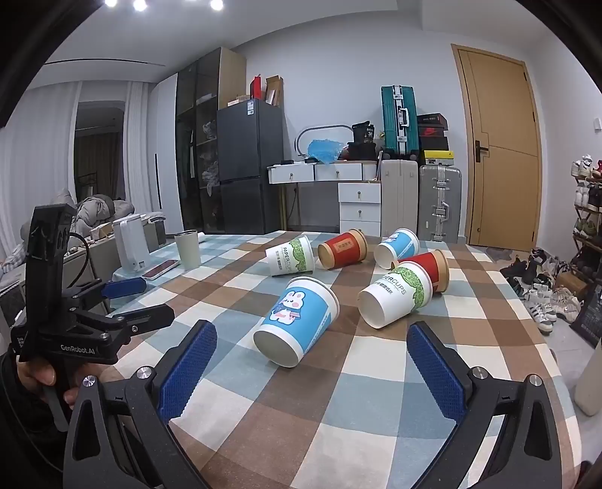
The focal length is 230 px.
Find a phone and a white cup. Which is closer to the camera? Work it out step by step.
Phone: at (155, 272), depth ~ 72.1 cm
White cup: at (293, 257), depth ~ 43.0 cm
Depths: 43.0 < 72.1
Answer: white cup
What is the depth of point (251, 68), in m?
2.06
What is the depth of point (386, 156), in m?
1.65
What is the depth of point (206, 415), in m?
0.16
